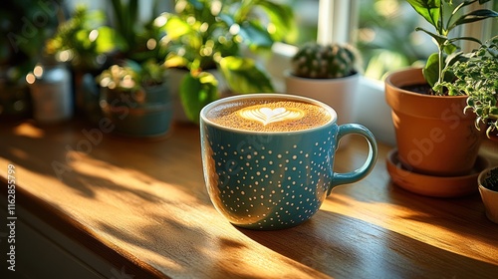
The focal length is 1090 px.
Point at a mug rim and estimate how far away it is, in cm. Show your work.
Location: (268, 97)
Opposite edges: (200, 111), (336, 113)
Apparent size = sqrt((336 - 200)**2 + (113 - 111)**2) = 136 px
Physical size ~ 10.6 cm
Distance from the camera = focal length * physical size / apparent size = 1090 * 10.6 / 136 = 85.0 cm
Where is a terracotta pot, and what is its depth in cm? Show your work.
Location: (431, 128)
Opposite edges: (389, 74), (466, 173)
Apparent size = sqrt((466 - 389)**2 + (173 - 74)**2) = 125 px
Physical size ~ 10.5 cm
Distance from the camera = focal length * physical size / apparent size = 1090 * 10.5 / 125 = 91.6 cm
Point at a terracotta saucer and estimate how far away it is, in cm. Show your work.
Location: (434, 181)
Opposite edges: (389, 173), (477, 183)
Apparent size = sqrt((477 - 389)**2 + (183 - 173)**2) = 89 px
Physical size ~ 7.4 cm
Distance from the camera = focal length * physical size / apparent size = 1090 * 7.4 / 89 = 90.6 cm
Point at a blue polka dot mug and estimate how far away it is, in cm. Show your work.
Location: (274, 157)
Opposite edges: (202, 161), (375, 153)
Apparent size = sqrt((375 - 202)**2 + (161 - 153)**2) = 173 px
Physical size ~ 13.3 cm
Distance from the camera = focal length * physical size / apparent size = 1090 * 13.3 / 173 = 83.8 cm
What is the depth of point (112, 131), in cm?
109.7
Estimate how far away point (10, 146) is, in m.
1.063
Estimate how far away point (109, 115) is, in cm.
108.1
